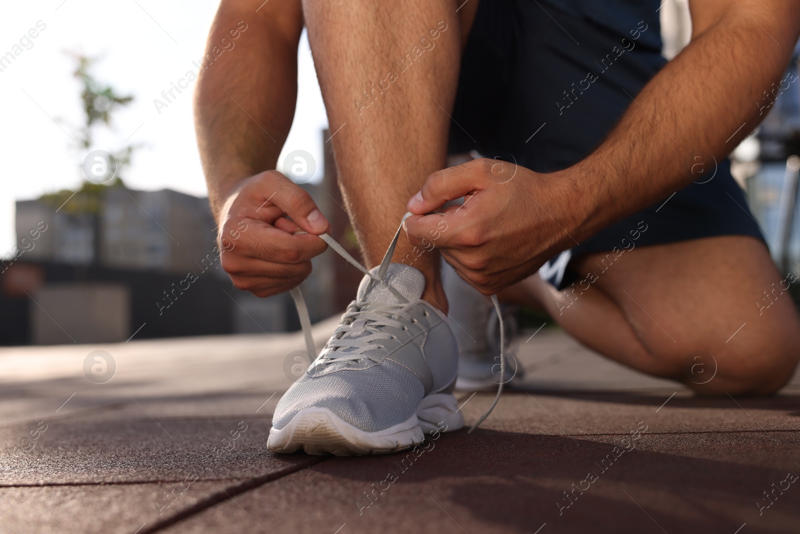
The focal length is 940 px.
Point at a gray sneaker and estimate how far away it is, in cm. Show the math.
Position in the image: (374, 376)
Opposite edges: (309, 452), (434, 308)
Apparent span = √((434 - 309)² + (452 - 308)²) = 191 px
True span ≈ 17.4 cm
Depth = focal length · true span / apparent span = 940 · 17.4 / 191 = 85.6 cm
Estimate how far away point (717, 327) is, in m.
1.262
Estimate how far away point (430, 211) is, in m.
0.820
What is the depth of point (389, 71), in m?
0.957
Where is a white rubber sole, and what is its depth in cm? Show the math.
Position in the image: (361, 441)
Opposite edges: (266, 443), (463, 419)
Apparent span = √((463 - 266)² + (443 - 419)²) = 198 px
True span ≈ 17.1 cm
Depth = focal length · true span / apparent span = 940 · 17.1 / 198 = 81.2 cm
